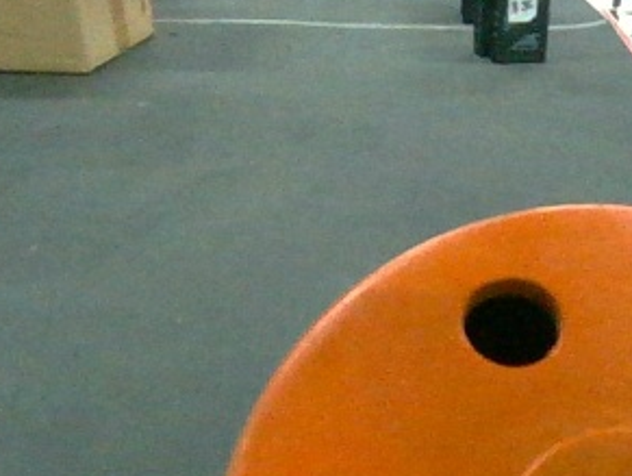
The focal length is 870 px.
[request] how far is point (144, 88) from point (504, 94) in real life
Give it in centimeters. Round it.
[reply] 46
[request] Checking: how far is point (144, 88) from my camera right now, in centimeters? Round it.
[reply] 117
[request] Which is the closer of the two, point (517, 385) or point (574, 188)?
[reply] point (517, 385)
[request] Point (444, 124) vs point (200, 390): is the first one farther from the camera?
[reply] yes
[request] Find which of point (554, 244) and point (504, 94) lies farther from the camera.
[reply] point (504, 94)
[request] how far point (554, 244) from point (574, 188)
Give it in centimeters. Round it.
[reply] 79
